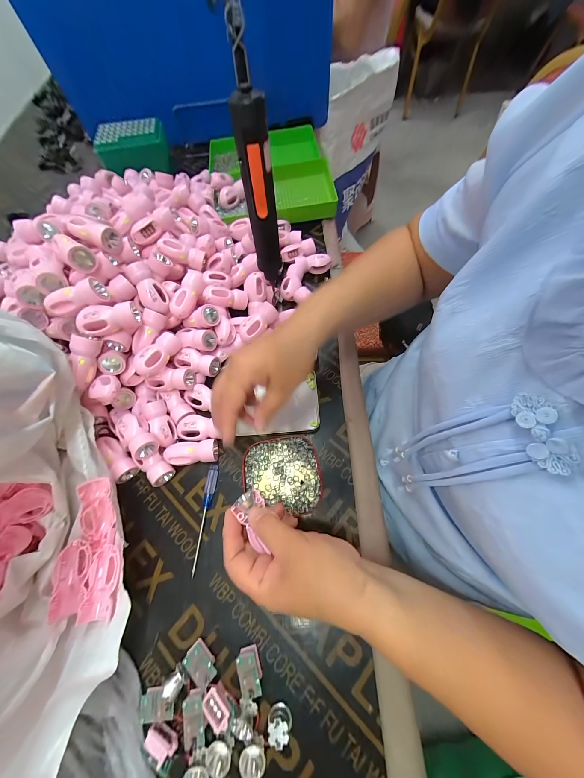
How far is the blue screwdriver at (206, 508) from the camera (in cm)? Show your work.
Edges: (215, 463), (192, 579)
Physical span across the view ≈ 14.8 cm
Apparent span = sqrt((215 - 192)^2 + (579 - 463)^2) = 118 px
Focal length ≈ 250 px
Depth = focal length * physical span / apparent span = 250 * 14.8 / 118 = 31.4 cm
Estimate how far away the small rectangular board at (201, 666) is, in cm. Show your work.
Edges: (189, 648), (211, 682)
Physical span across the view ≈ 4.2 cm
Apparent span = sqrt((211 - 189)^2 + (682 - 648)^2) = 40 px
Depth = focal length * physical span / apparent span = 250 * 4.2 / 40 = 26.2 cm
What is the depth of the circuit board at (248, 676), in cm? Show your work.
Edges: (244, 647), (254, 699)
Physical span across the view ≈ 5.3 cm
Apparent span = sqrt((254 - 244)^2 + (699 - 647)^2) = 53 px
Depth = focal length * physical span / apparent span = 250 * 5.3 / 53 = 25.0 cm
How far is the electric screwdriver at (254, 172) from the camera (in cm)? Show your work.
Edges: (240, 36), (268, 283)
Physical span across the view ≈ 29.7 cm
Apparent span = sqrt((268 - 240)^2 + (283 - 36)^2) = 249 px
Depth = focal length * physical span / apparent span = 250 * 29.7 / 249 = 29.8 cm
